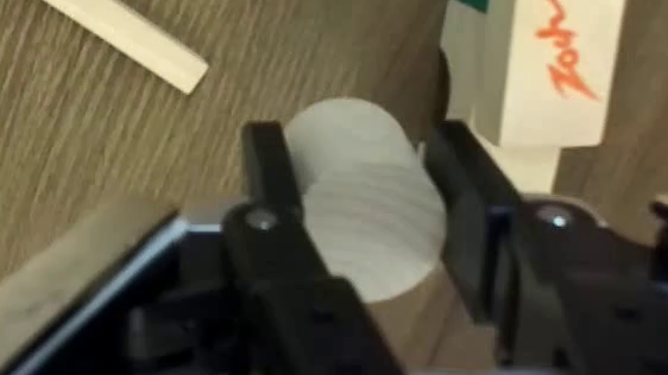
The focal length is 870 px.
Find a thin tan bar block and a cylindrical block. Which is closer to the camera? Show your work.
Thin tan bar block: pixel (88, 5), depth: about 23.3 cm
Cylindrical block: pixel (373, 230), depth: about 15.9 cm
Depths: 15.9 < 23.3
Answer: cylindrical block
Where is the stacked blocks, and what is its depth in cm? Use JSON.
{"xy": [558, 27], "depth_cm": 21.9}
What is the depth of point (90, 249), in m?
0.118
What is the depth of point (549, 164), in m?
0.249
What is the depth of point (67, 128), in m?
0.259
